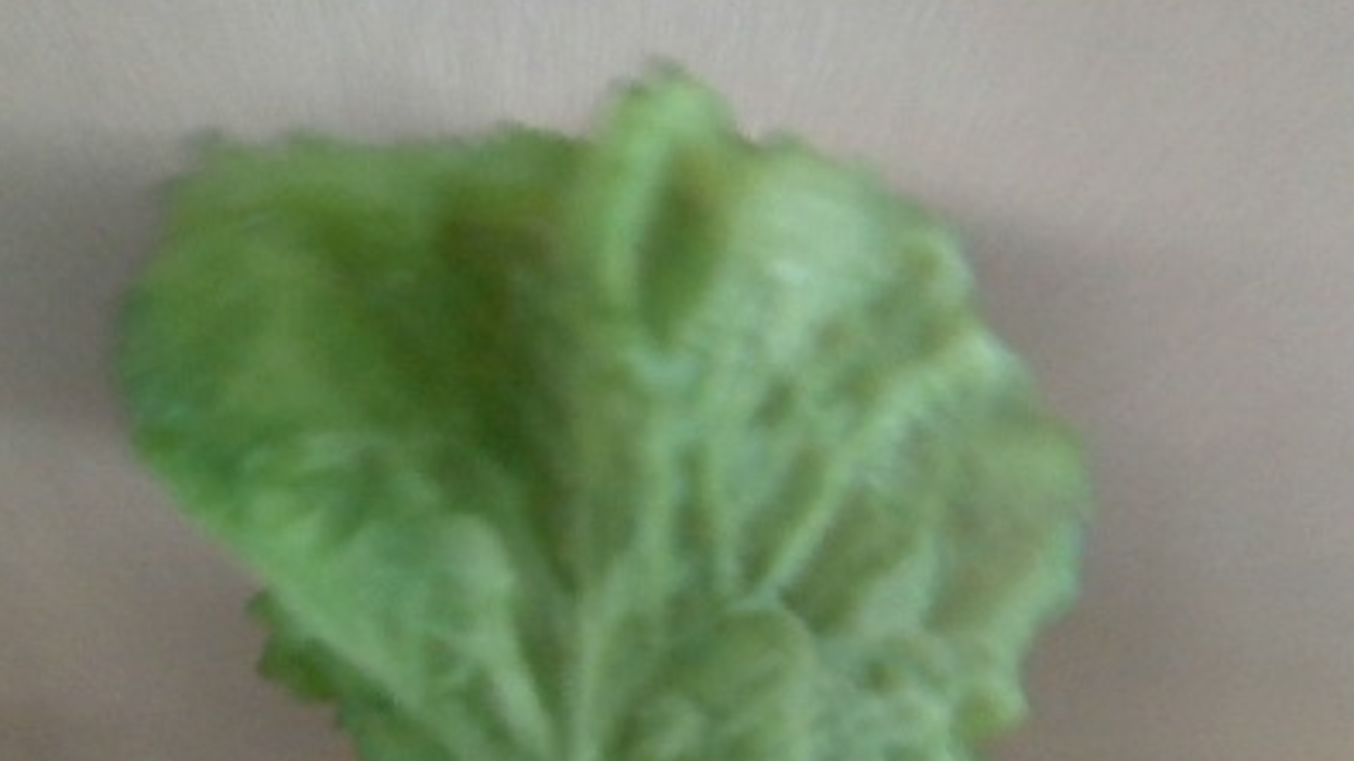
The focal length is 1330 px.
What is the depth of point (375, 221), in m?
0.15
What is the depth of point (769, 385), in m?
0.15
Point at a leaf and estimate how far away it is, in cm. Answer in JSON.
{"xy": [611, 536], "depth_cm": 14.6}
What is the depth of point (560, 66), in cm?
15.7
